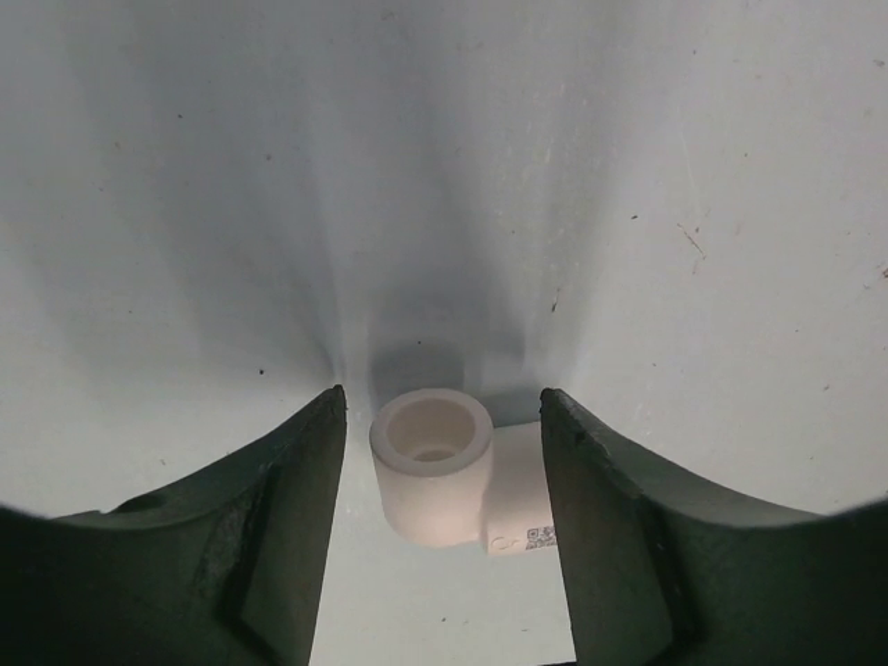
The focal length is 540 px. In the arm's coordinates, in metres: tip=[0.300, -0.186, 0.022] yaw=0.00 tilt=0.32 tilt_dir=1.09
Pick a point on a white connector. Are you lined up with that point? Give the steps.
White connector: pixel (433, 465)
Where the gripper would land: (441, 397)
Gap right in the picture ≈ -0.004 m
Gap up in the picture ≈ -0.008 m
Picture right, in the arm's axes = (cos(yaw), sin(yaw)) = (cos(0.00), sin(0.00)) = (1.000, 0.000)
Picture up, in the arm's axes = (-sin(yaw), cos(yaw)) = (0.000, 1.000)
Move = gap right · picture right + gap up · picture up = -0.004 · (1.000, 0.000) + (-0.008) · (0.000, 1.000) = (-0.004, -0.008) m
New position = tip + move = (0.300, -0.186) + (-0.004, -0.008) = (0.296, -0.194) m
Distance to move = √((-0.004)² + (-0.008)²) = 0.009 m
Lined up (within 0.02 m)? 0.009 < 0.02, so yes
